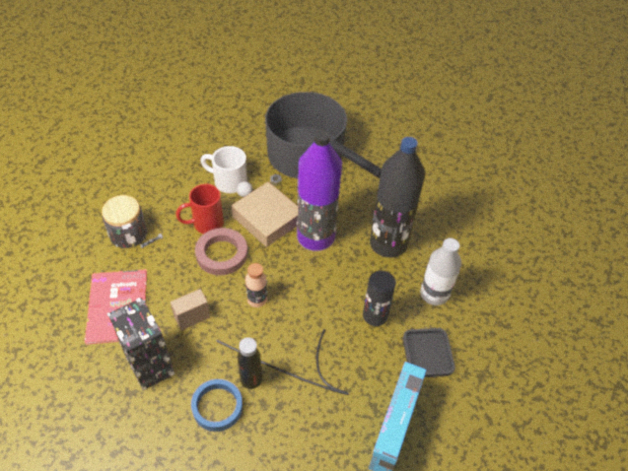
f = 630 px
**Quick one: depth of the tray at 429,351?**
128 cm

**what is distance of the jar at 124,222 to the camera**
135 cm

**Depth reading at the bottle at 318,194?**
128 cm

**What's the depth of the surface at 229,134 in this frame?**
166 cm

